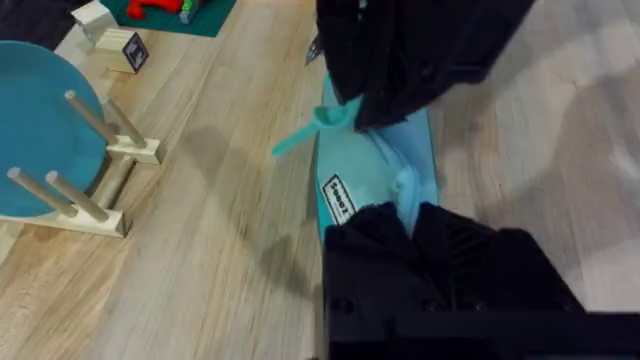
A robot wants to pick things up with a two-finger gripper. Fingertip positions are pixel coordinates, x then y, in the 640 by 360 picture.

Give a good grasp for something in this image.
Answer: [[96, 59], [153, 59]]

